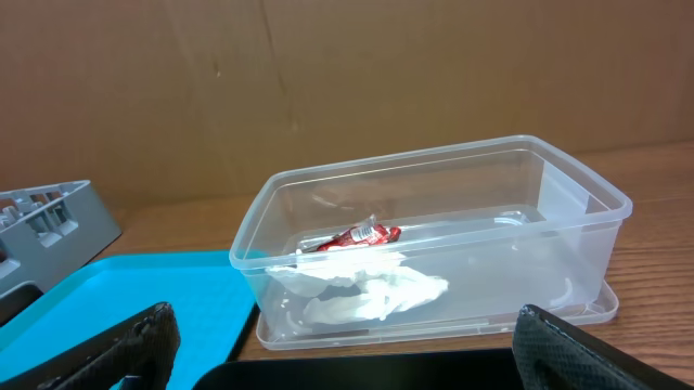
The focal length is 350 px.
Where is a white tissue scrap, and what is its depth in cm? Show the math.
Position in the image: (401, 290)
Endpoints: (311, 323), (433, 276)
Size in the image = √((433 − 311)² + (323 − 276)²) = 131 px
Actual size ≈ 11.7 cm
Depth = focal length × actual size / size in the image = 350 × 11.7 / 131 = 31.3 cm
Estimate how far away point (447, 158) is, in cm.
41.4
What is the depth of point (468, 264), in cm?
27.7
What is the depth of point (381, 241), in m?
0.398
